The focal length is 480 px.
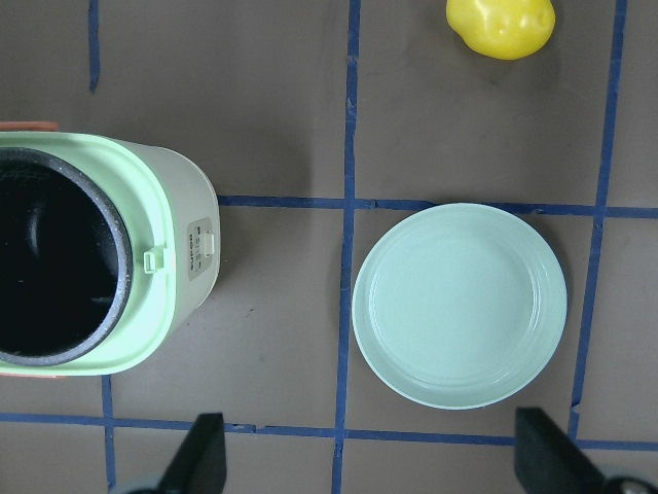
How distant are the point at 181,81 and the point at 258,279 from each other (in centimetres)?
20.3

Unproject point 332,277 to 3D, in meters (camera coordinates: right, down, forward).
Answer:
(0.001, 0.030, 0.477)

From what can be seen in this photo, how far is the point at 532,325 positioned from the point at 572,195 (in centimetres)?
13.1

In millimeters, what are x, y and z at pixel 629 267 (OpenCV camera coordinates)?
(290, 19, 463)

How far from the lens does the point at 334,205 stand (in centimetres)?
46.6

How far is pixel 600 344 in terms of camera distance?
477mm

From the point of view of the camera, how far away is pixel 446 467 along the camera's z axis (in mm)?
504

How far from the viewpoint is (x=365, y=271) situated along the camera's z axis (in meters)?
0.457

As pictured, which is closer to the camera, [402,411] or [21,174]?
[21,174]

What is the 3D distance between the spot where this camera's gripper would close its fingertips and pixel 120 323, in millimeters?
201

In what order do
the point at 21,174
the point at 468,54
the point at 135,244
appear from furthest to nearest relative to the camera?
the point at 468,54 → the point at 21,174 → the point at 135,244

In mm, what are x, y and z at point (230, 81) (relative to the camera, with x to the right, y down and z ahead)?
(-95, -156, 451)

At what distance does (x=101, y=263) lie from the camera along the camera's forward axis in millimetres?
433

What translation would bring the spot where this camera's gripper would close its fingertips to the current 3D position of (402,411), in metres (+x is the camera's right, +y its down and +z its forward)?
(0.062, 0.113, 0.336)

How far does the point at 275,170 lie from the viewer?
463 millimetres

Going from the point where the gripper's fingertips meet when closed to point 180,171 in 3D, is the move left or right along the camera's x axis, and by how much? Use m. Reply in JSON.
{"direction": "left", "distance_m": 0.128}

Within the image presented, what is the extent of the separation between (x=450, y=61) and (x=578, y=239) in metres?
0.209

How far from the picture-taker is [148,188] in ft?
0.993

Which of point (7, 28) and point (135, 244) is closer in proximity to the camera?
point (135, 244)

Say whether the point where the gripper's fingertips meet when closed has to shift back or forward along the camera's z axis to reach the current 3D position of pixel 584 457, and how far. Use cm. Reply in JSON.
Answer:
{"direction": "back", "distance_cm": 4.4}

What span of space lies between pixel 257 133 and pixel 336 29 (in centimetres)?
12.0

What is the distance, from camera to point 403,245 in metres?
0.455

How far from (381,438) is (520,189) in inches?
11.40

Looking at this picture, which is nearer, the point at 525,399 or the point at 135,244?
the point at 135,244

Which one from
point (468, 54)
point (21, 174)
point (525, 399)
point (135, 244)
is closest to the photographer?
point (135, 244)

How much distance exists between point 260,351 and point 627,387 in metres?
0.375

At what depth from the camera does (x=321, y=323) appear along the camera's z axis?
485 millimetres
